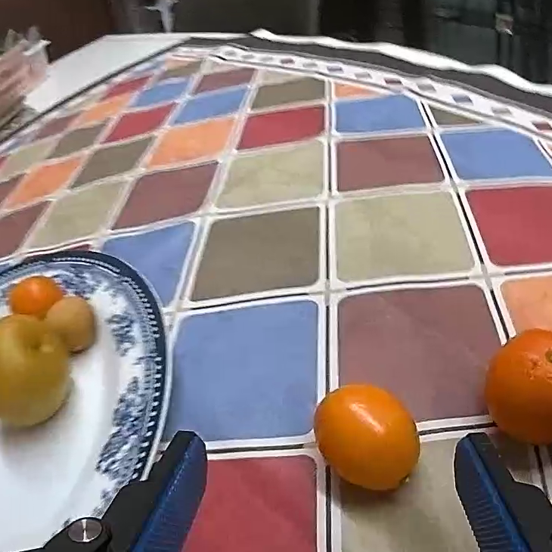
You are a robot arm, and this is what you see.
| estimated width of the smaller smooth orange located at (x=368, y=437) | 0.030 m. |
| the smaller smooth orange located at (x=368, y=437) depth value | 0.136 m. |
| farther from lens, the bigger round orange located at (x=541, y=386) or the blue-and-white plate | The blue-and-white plate. |
